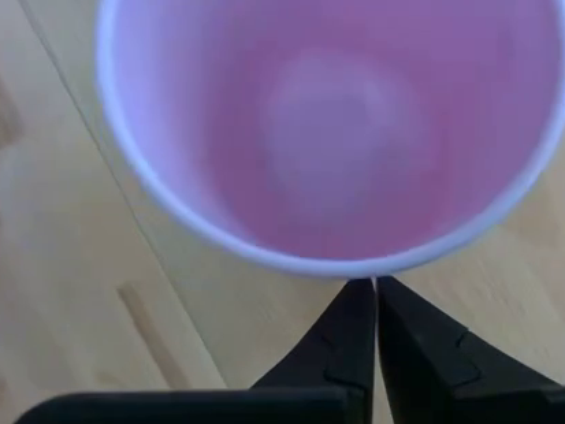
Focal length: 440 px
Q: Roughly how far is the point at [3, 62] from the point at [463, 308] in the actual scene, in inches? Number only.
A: 14.3
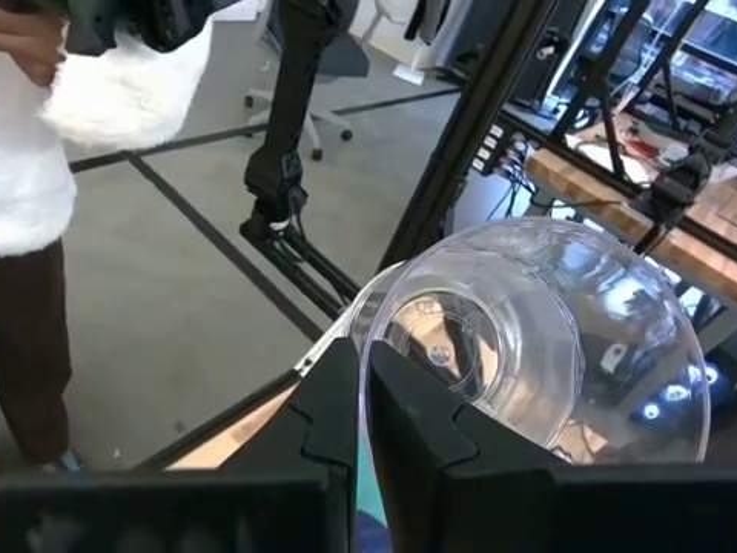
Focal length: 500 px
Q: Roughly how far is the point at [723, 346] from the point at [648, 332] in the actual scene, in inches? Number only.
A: 79.6
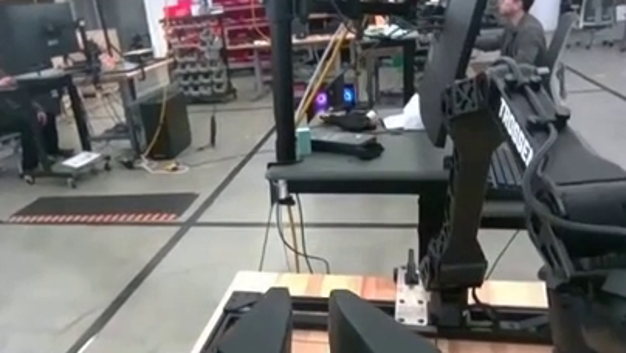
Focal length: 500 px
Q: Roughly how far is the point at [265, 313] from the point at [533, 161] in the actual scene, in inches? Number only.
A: 15.2
